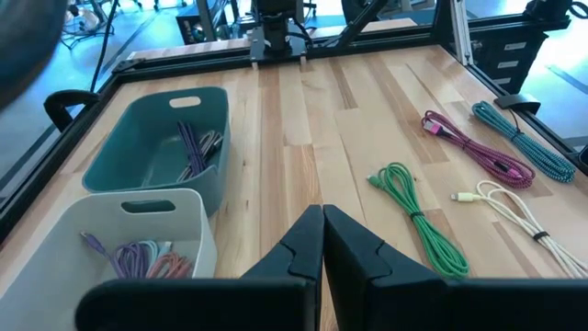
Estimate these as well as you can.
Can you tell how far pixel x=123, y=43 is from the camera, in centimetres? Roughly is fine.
Maybe 323 centimetres.

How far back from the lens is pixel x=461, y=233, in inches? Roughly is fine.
It's roughly 13 inches from the lens.

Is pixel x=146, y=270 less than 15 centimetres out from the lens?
no

